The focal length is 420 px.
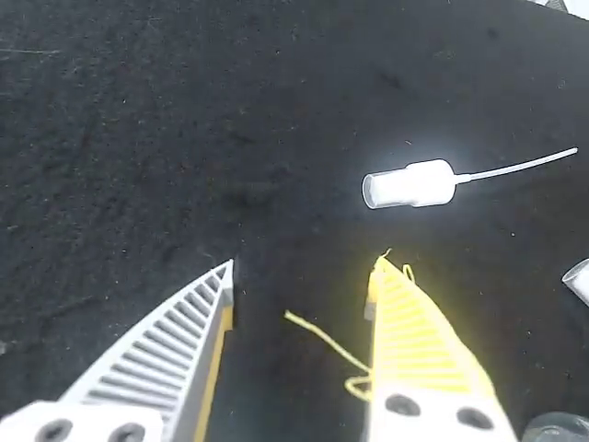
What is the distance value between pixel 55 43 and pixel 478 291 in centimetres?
27.4

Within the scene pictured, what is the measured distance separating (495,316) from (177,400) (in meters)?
0.174

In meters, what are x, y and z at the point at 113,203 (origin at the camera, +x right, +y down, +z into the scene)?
(-0.080, -0.006, 0.197)

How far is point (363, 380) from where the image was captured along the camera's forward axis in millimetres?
174

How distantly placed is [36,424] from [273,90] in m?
0.222

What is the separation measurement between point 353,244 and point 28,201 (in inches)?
6.06

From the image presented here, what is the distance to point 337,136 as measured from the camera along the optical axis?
24.8 centimetres

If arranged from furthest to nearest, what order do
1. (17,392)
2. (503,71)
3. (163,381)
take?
(503,71) → (17,392) → (163,381)

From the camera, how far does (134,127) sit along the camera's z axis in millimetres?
223

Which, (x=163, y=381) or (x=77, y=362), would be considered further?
(x=77, y=362)

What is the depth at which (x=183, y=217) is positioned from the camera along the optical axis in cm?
19.9

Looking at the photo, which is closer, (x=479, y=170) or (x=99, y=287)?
(x=99, y=287)

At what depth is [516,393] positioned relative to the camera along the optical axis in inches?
7.32

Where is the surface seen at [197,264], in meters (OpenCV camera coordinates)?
(-0.039, 0.022, 0.188)

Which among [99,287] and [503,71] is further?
[503,71]

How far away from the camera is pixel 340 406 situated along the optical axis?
6.60 inches

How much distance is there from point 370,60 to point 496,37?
0.421 feet

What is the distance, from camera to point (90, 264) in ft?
0.588

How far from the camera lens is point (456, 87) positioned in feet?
0.974

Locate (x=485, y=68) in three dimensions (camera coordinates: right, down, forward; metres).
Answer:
(0.151, -0.111, 0.316)

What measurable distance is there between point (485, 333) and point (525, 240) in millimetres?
68

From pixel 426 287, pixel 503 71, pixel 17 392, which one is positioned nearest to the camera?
pixel 17 392

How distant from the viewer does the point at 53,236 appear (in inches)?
7.22
